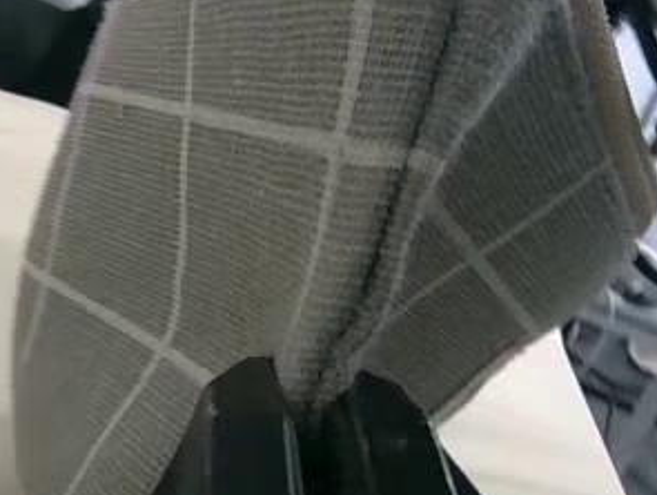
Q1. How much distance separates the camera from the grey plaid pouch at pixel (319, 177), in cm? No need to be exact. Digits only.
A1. 10

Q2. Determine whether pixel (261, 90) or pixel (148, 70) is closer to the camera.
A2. pixel (261, 90)

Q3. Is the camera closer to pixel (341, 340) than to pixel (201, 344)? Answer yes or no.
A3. yes

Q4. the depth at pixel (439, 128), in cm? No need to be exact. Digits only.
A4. 9

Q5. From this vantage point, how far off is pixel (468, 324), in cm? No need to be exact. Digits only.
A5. 12

